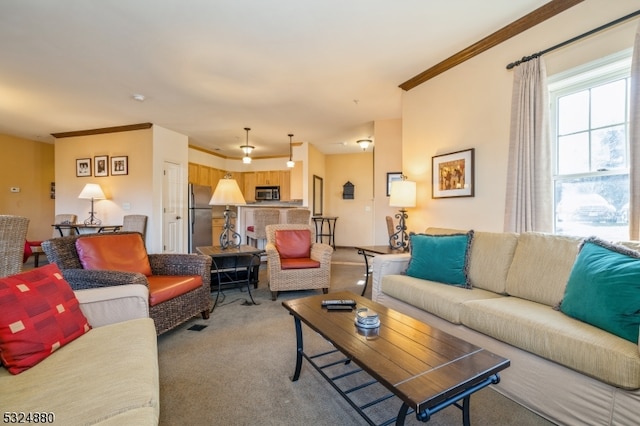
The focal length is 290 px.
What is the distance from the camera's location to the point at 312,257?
3.84m

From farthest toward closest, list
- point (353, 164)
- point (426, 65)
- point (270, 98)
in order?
point (353, 164), point (270, 98), point (426, 65)

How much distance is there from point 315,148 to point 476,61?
4614 millimetres

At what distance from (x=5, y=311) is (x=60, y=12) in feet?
8.11

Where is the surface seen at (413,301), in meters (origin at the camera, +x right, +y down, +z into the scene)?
(0.76, 0.72, 2.33)

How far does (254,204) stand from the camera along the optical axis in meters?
7.59

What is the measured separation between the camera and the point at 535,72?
2350 millimetres

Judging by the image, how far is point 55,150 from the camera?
5.92m

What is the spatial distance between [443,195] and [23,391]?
342 centimetres

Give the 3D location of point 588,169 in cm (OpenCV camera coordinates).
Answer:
(205, -33, 219)

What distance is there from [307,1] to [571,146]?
7.81ft

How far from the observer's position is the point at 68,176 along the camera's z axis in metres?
5.86

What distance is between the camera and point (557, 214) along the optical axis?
240 cm

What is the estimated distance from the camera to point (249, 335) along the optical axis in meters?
2.50

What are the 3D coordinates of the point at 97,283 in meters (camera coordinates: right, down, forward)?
(-1.57, 0.50, 2.03)

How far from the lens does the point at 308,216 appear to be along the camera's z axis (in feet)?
16.7

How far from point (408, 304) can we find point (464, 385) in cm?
144

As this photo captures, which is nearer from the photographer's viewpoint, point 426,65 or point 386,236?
point 426,65

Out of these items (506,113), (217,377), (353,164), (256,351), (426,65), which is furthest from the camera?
(353,164)

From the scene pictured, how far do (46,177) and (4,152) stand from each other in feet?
2.81

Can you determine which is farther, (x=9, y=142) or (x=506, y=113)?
(x=9, y=142)

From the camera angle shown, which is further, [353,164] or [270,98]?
[353,164]

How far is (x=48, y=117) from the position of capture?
192 inches
